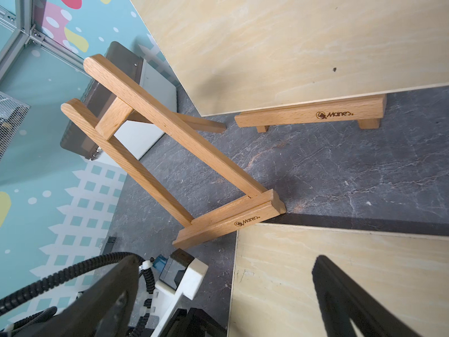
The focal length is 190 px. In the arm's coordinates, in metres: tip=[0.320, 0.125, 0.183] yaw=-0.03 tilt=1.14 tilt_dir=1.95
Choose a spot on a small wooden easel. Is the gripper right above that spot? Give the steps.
Small wooden easel: at (260, 205)
Where the gripper would land: (330, 277)
Offset right in the picture: about -0.047 m
Offset up in the picture: about 0.072 m
Picture right, in the arm's axes = (cos(yaw), sin(yaw)) = (cos(-0.03), sin(-0.03)) = (1.000, -0.030)
Picture up, in the arm's axes = (-sin(yaw), cos(yaw)) = (0.030, 1.000)
Move = offset right * picture right + offset up * picture up = -0.047 * (1.000, -0.030) + 0.072 * (0.030, 1.000) = (-0.045, 0.073) m
Goal = tip + move = (0.320, 0.125) + (-0.045, 0.073) = (0.275, 0.198) m
Distance to move = sqrt((-0.045)^2 + 0.073^2) = 0.086 m
Lined up (within 0.02 m)? 0.086 >= 0.02, so no
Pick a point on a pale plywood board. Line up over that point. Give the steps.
Pale plywood board: at (432, 277)
Where the gripper would land: (330, 277)
Offset right in the picture: about 0.082 m
Offset up in the picture: about -0.001 m
Picture right, in the arm's axes = (cos(yaw), sin(yaw)) = (cos(-0.03), sin(-0.03)) = (1.000, -0.030)
Picture up, in the arm's axes = (-sin(yaw), cos(yaw)) = (0.030, 1.000)
Move = offset right * picture right + offset up * picture up = 0.082 * (1.000, -0.030) + (-0.001) * (0.030, 1.000) = (0.082, -0.003) m
Goal = tip + move = (0.320, 0.125) + (0.082, -0.003) = (0.402, 0.122) m
Distance to move = sqrt(0.082^2 + (-0.003)^2) = 0.082 m
Lined up before moving (within 0.02 m)? 0.082 >= 0.02, so no
